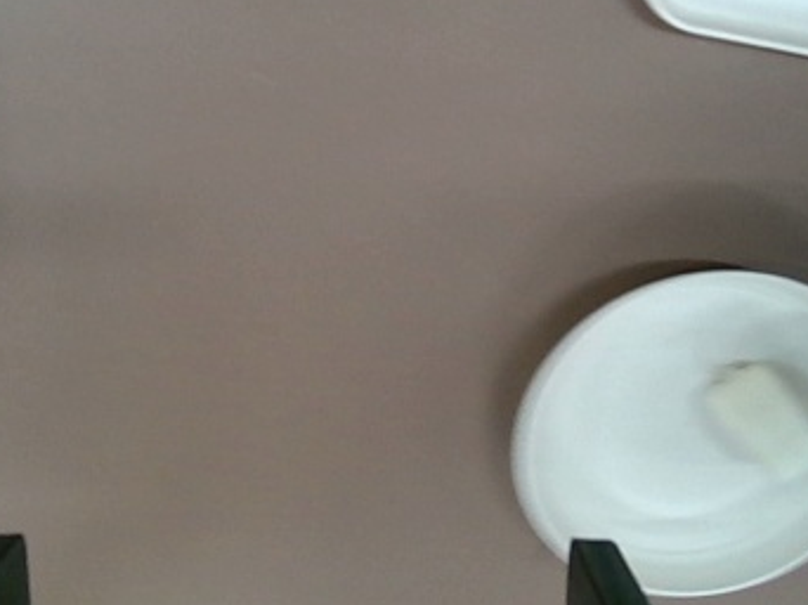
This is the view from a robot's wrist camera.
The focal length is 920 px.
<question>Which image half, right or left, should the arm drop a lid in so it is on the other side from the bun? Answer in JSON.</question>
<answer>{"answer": "left"}</answer>
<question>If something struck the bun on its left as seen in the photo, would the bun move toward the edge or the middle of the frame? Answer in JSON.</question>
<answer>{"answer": "the edge"}</answer>
